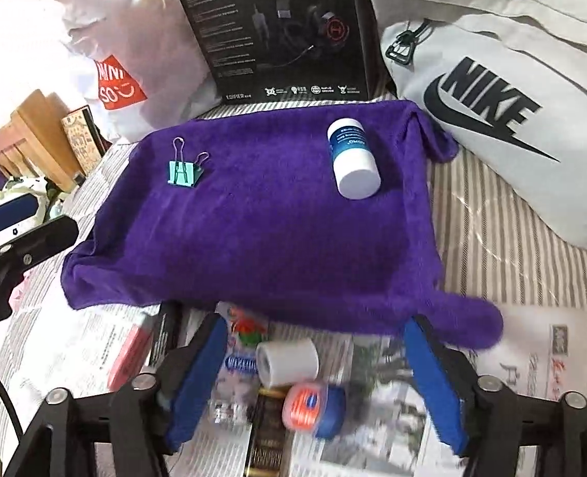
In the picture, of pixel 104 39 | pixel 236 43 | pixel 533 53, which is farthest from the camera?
pixel 236 43

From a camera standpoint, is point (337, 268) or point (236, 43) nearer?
point (337, 268)

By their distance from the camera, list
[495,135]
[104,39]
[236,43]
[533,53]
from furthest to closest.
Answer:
1. [236,43]
2. [104,39]
3. [495,135]
4. [533,53]

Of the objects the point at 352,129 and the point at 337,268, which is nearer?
the point at 337,268

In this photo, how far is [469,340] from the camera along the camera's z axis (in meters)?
0.172

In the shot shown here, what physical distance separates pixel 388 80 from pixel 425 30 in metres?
0.125

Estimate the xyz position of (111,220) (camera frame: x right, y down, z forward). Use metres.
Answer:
(-0.207, -0.020, 0.318)

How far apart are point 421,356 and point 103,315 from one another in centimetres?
30.4

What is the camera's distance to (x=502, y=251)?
0.690ft

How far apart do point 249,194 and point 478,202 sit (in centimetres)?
21.3

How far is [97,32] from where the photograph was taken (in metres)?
0.258

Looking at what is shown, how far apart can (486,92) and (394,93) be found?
0.575 feet

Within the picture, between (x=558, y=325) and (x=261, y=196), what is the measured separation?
0.897 ft

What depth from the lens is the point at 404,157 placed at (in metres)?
0.259

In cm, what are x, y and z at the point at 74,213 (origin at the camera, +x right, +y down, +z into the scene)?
(-33.8, -3.8, 40.5)

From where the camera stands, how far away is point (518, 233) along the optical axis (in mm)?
213

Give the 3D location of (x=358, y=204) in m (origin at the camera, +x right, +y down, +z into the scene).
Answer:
(0.055, -0.029, 0.264)

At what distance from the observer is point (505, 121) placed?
0.193 meters

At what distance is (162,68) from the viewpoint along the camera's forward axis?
1.128 ft

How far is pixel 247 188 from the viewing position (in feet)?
1.023

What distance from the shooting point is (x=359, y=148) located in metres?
0.255

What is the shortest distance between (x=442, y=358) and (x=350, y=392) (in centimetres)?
12.3

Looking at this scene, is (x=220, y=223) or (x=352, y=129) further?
(x=220, y=223)
